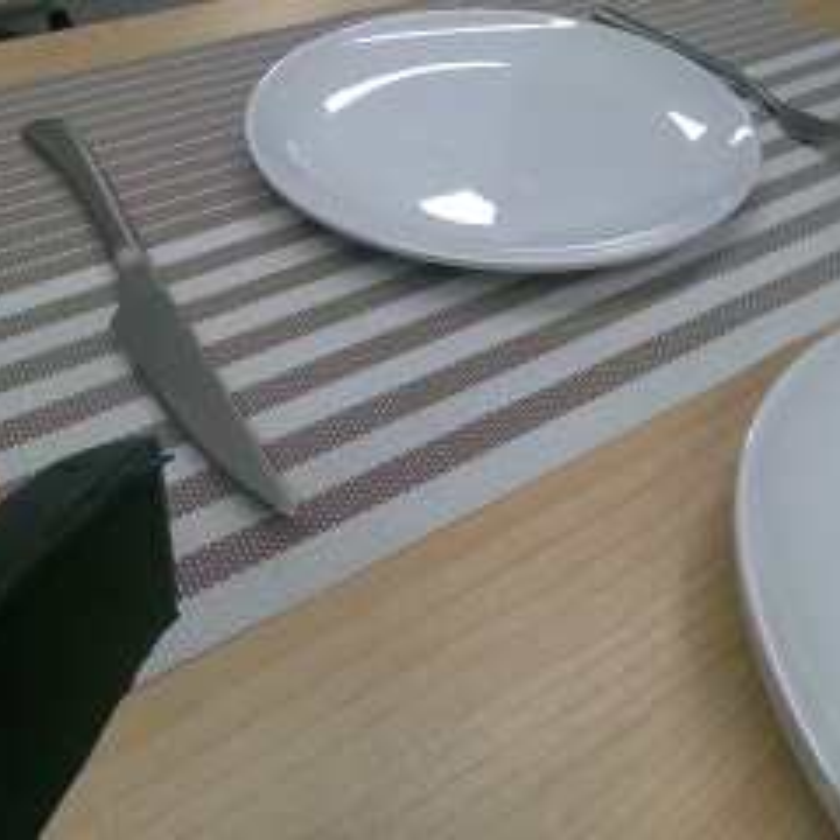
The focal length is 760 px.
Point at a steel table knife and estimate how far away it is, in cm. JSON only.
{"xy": [159, 323], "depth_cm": 23.2}
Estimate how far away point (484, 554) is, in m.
0.19
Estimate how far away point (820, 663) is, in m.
0.16
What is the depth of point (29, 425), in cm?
21.0
